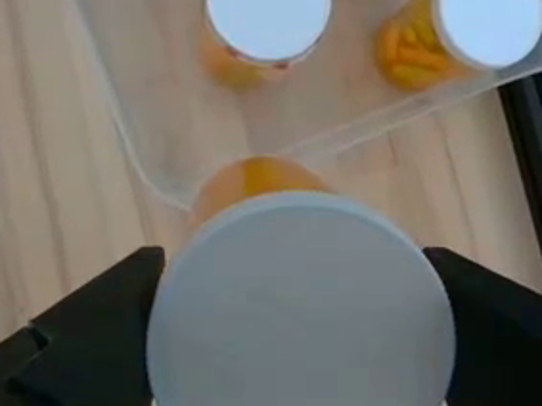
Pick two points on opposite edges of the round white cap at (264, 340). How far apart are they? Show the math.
True span ≈ 4.3 cm
Endpoints: (148, 340), (454, 340)
Apparent span = 454 − 148 = 306 px
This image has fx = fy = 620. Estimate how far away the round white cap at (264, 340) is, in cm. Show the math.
Depth = focal length × true span / apparent span = 620 × 4.3 / 306 = 8.7 cm
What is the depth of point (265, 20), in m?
0.218
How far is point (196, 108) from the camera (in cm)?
28.5
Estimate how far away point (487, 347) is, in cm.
8.3
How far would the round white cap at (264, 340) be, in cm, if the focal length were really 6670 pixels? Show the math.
Depth = focal length × true span / apparent span = 6670 × 4.3 / 306 = 93.7 cm
